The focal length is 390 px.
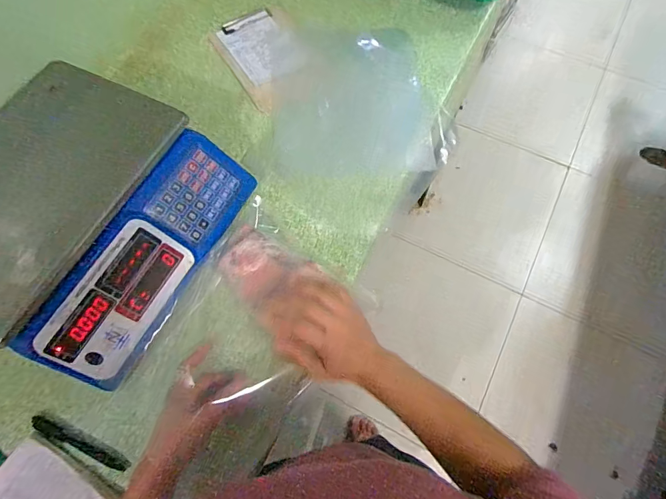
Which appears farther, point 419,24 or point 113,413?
point 419,24

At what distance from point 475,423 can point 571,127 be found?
1724 millimetres

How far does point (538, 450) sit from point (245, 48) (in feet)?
4.185

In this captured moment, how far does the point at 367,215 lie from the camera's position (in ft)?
1.909

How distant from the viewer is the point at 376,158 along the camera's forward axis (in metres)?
0.618

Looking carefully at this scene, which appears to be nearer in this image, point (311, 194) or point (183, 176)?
point (183, 176)

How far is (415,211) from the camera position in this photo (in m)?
1.473

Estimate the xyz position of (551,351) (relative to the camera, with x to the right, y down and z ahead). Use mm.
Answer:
(688, 321, 1226)

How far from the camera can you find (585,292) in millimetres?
1363

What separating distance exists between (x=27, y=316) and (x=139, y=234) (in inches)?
5.44

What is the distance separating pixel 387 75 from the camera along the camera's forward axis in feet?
2.257

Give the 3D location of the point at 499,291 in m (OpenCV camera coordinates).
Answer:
(0.566, 0.142, 1.325)

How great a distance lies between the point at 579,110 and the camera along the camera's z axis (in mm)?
1682

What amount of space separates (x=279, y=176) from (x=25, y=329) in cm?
36.2

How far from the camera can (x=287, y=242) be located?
1.867ft

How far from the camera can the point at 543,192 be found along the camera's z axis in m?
1.476

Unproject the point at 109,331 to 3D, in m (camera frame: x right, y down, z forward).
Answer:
(-0.266, 0.097, 0.477)

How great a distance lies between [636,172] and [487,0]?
125.6 cm

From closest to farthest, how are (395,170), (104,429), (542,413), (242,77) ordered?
(104,429), (395,170), (242,77), (542,413)

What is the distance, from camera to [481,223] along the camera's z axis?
57.96 inches

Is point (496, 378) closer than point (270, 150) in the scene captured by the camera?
No

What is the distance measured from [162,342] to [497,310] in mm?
1098

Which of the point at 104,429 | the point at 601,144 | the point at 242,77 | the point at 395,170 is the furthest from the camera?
the point at 601,144
